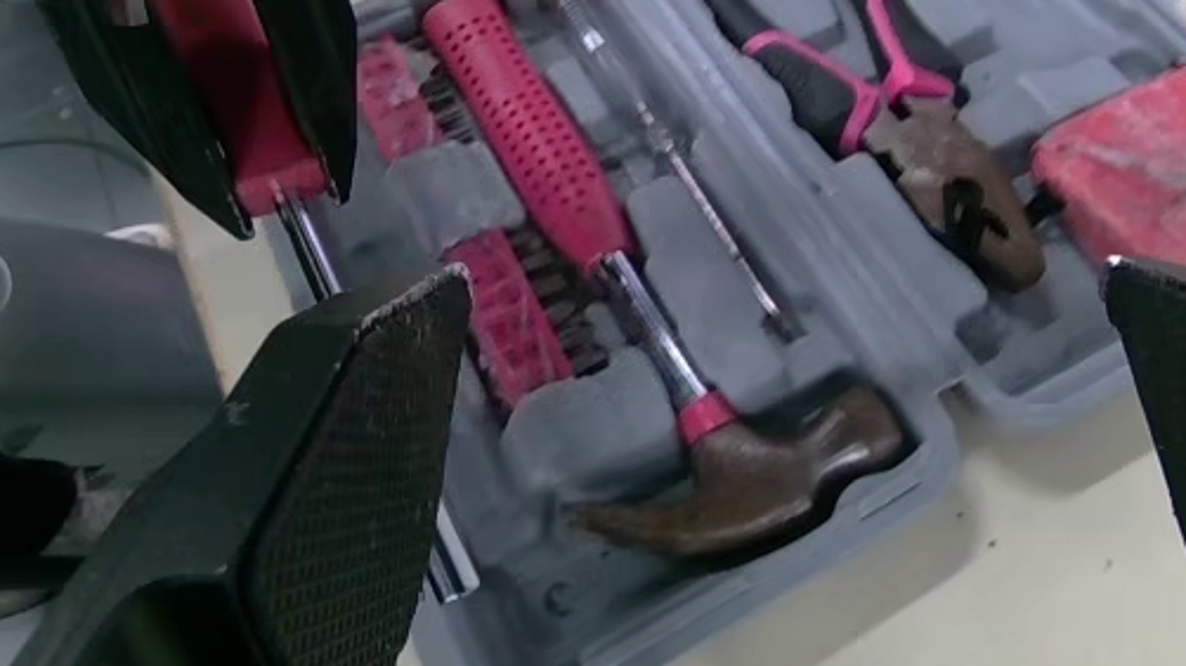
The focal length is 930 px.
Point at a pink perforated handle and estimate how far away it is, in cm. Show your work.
Pixel: (551, 166)
Endpoints: (495, 151), (562, 111)
Size in pixels = √((562 − 495)² + (151 − 111)²) = 78 px
Physical size ≈ 2.1 cm
Depth = focal length × physical size ÷ size in pixels = 930 × 2.1 ÷ 78 = 25.0 cm
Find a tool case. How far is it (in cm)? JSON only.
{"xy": [1050, 3], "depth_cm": 27.4}
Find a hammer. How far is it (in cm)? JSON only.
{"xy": [761, 492], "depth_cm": 19.8}
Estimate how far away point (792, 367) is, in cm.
21.6
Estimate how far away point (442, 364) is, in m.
0.094
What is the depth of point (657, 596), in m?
0.194
